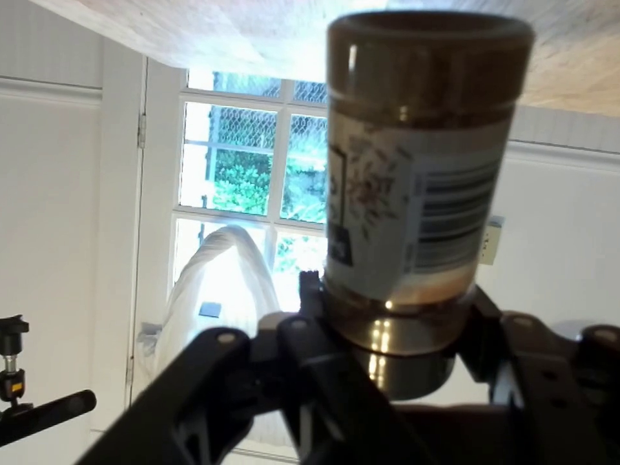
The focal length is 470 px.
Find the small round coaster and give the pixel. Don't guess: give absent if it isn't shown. absent
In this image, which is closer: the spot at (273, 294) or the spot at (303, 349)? the spot at (303, 349)
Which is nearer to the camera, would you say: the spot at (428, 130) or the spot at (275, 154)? the spot at (428, 130)
